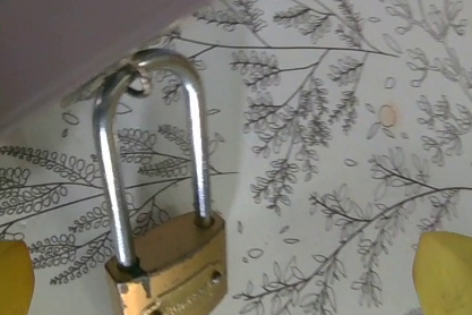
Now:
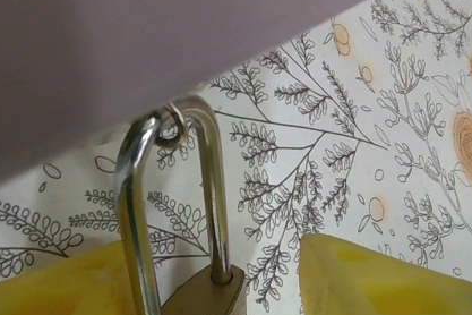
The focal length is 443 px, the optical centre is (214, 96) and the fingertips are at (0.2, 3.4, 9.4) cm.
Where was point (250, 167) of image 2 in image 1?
[253, 92]
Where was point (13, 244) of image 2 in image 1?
[48, 180]
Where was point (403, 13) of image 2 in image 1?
out of view
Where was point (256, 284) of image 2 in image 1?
[266, 194]
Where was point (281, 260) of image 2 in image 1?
[289, 171]
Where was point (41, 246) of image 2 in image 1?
[71, 180]
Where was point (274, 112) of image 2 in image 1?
[274, 37]
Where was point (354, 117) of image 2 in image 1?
[361, 29]
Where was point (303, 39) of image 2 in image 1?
out of view
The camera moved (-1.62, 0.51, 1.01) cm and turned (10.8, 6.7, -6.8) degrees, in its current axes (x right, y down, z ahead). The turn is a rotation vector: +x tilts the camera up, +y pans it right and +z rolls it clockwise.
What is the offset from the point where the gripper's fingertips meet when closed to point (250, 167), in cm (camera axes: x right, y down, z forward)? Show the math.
Same point in image 1: (253, 92)
Lens distortion: small
With the camera's turn undone = (253, 92) rotated by (-10.8, -6.7, 6.8) degrees = (196, 178)
Shift in x = 196 - 250 = -54 px
Pixels from centre = 196 - 214 = -18 px
Depth = (focal length * move right - pixels from centre * move ahead) / shift = (443 * (-1.62) - (-18) * 1.01) / (-54) = (-717.66 - (-18.18)) / (-54) = -699.48 / (-54) = 13.0 cm
Right of the camera = (x - centre x) * depth / focal length = (250 - 214) * 13.0 / 443 = 1.1 cm
Down from the camera = (y - centre y) * depth / focal length = (167 - 96) * 13.0 / 443 = 2.1 cm
Offset = (right, down, depth) - fingertips = (1.1, 2.1, 13.0) - (0.2, 3.4, 9.4) = (0.9, -1.3, 3.6) cm
Between the fingers? no
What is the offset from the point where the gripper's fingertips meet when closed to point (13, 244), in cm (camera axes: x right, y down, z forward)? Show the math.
Same point in image 1: (48, 180)
Lens distortion: small
With the camera's turn undone = (48, 180) rotated by (-10.8, -6.7, 6.8) degrees = (-40, 252)
Shift in x = -40 - 13 = -53 px
Pixels from centre = -40 - 214 = -254 px
Depth = (focal length * move right - pixels from centre * move ahead) / shift = (443 * (-1.62) - (-254) * 1.01) / (-53) = (-717.66 - (-256.54)) / (-53) = -461.12 / (-53) = 8.7 cm
Right of the camera = (x - centre x) * depth / focal length = (13 - 214) * 8.7 / 443 = -3.9 cm
Down from the camera = (y - centre y) * depth / focal length = (244 - 96) * 8.7 / 443 = 2.9 cm
Offset = (right, down, depth) - fingertips = (-3.9, 2.9, 8.7) - (0.2, 3.4, 9.4) = (-4.1, -0.5, -0.7) cm
Between the fingers? maybe
